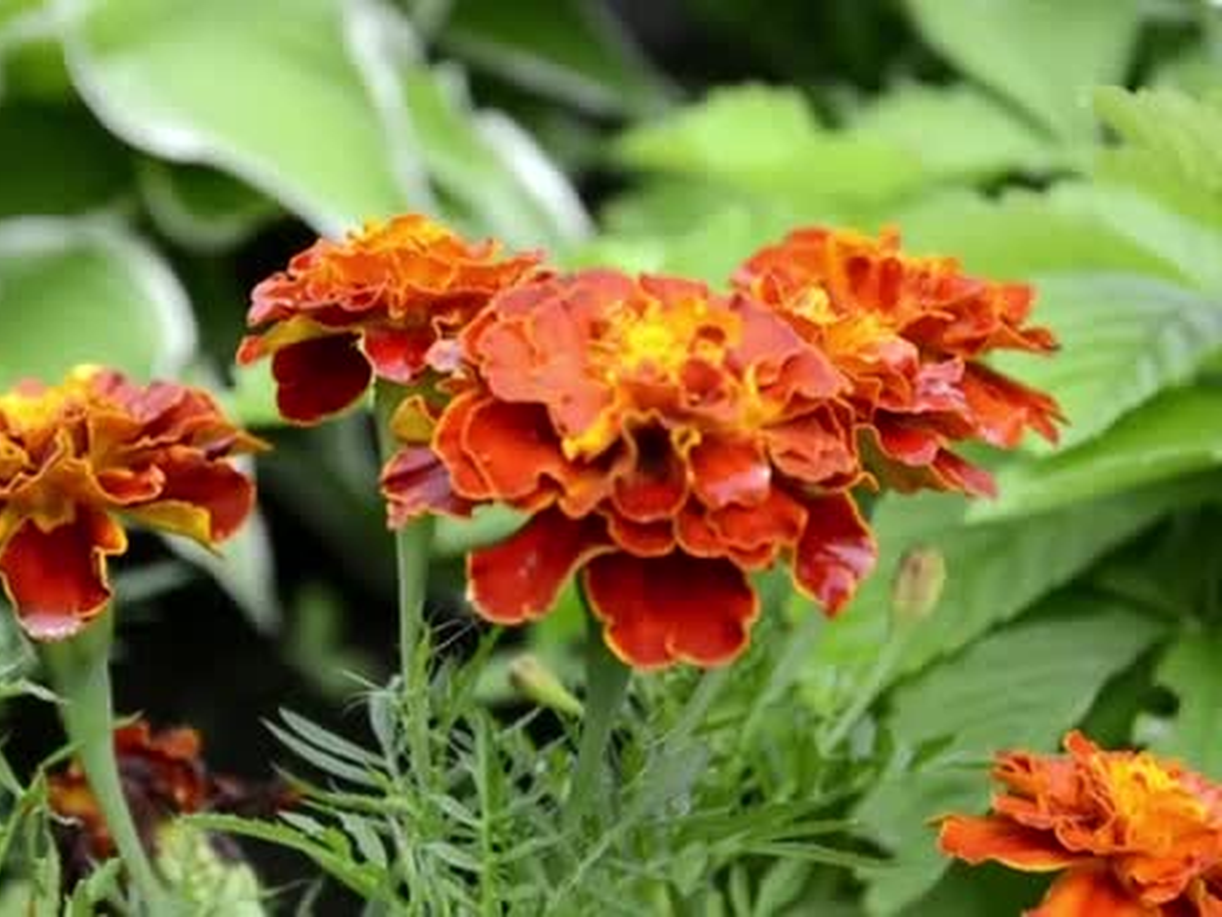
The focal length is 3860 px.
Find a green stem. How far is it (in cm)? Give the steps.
Position in the image: (408, 588)
Endpoints: (387, 382), (424, 776)
Size in pixels = sqrt((424 - 387)**2 + (776 - 382)**2) = 396 px
True size ~ 4.8 cm
Distance from the camera = focal length * true size / size in pixels = 3860 * 4.8 / 396 = 46.8 cm
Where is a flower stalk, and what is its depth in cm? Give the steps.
Position in the image: (596, 719)
Endpoints: (580, 824), (596, 620)
Size in pixels = sqrt((596 - 580)**2 + (824 - 620)**2) = 205 px
True size ~ 2.4 cm
Distance from the camera = focal length * true size / size in pixels = 3860 * 2.4 / 205 = 45.2 cm
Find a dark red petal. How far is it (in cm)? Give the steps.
Position in the image: (671, 607)
Endpoints: (588, 596), (751, 620)
Size in pixels = sqrt((751 - 588)**2 + (620 - 596)**2) = 165 px
True size ~ 1.8 cm
Distance from the camera = focal length * true size / size in pixels = 3860 * 1.8 / 165 = 42.1 cm
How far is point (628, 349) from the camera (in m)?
0.434
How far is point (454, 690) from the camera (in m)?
0.473
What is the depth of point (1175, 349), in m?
0.638
